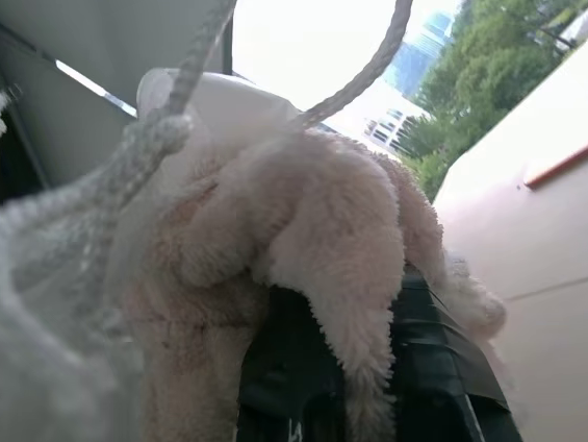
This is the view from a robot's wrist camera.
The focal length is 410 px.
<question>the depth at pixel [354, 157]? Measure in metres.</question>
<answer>From where the picture was taken, pixel [354, 157] is about 0.06 m away.</answer>
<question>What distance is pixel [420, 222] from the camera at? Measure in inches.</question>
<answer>The distance between the lens and pixel [420, 222] is 3 in.</answer>
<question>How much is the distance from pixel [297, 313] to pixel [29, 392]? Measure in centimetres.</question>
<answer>The actual distance between pixel [297, 313] and pixel [29, 392] is close to 10 cm.</answer>
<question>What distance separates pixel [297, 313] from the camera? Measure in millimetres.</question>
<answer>The range from the camera to pixel [297, 313] is 63 mm.</answer>
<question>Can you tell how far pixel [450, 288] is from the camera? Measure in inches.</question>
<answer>From the viewpoint of this photo, pixel [450, 288] is 4 in away.</answer>
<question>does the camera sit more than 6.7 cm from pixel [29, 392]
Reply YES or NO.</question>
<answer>YES</answer>
